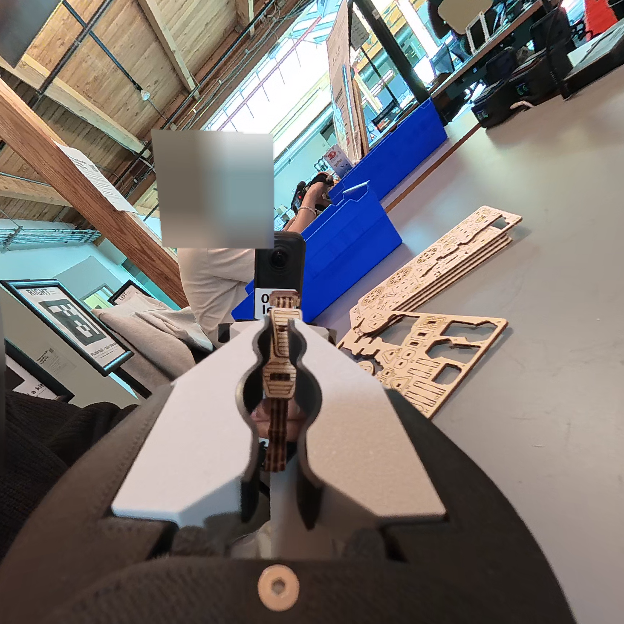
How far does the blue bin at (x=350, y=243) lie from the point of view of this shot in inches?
Approximately 21.0 inches

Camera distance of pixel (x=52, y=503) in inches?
Approximately 2.2 inches

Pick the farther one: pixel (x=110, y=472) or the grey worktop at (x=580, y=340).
The grey worktop at (x=580, y=340)

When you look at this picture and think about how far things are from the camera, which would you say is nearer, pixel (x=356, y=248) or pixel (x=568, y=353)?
Pixel (x=568, y=353)

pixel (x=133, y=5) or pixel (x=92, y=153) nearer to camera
Pixel (x=133, y=5)

